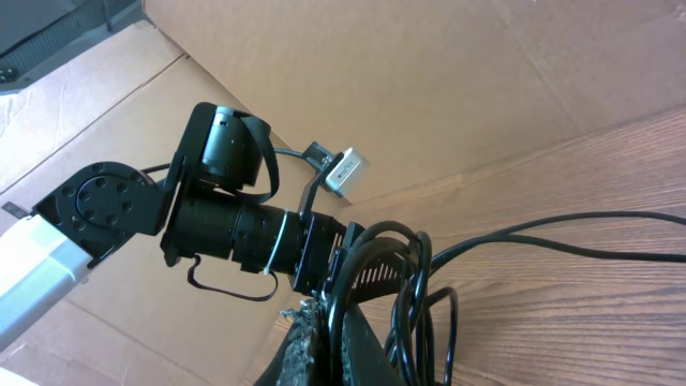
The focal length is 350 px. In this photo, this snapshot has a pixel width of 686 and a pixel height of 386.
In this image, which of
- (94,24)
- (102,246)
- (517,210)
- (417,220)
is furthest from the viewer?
(94,24)

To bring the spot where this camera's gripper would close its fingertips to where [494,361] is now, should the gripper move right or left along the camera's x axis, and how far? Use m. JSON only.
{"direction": "right", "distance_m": 0.179}

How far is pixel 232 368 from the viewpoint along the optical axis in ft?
2.918

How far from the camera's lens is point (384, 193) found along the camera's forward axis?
946 mm

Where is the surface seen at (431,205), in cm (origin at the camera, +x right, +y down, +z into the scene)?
(19.1, 3.0, 73.4)

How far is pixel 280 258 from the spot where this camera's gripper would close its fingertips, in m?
0.204

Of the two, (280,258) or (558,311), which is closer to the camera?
(280,258)

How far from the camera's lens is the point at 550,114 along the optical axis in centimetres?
53.0

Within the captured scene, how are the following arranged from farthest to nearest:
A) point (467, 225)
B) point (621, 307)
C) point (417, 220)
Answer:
1. point (417, 220)
2. point (467, 225)
3. point (621, 307)

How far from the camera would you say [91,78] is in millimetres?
900

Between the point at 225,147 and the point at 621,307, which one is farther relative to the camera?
the point at 621,307

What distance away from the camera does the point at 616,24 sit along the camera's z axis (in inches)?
15.91

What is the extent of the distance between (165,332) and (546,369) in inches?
31.71

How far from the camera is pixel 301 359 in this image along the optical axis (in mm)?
63

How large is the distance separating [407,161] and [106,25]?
371.0 cm

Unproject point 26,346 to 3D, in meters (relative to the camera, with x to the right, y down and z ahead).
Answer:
(-0.641, 0.318, 0.706)

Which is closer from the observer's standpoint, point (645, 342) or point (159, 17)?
point (645, 342)

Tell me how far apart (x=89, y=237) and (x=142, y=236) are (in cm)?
68.6

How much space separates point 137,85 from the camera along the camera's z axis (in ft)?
3.109

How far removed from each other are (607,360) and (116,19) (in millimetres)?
4217

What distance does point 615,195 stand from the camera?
418 millimetres

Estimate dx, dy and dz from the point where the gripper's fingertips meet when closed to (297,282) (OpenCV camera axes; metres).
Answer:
(-0.035, 0.039, 0.186)

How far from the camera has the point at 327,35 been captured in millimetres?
634

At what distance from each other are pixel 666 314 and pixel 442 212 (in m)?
0.392

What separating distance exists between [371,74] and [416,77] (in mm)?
91

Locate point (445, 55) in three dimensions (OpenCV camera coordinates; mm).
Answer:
(165, -214, 545)

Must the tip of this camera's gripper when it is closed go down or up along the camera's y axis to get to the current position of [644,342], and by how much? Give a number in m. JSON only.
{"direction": "down", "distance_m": 0.099}
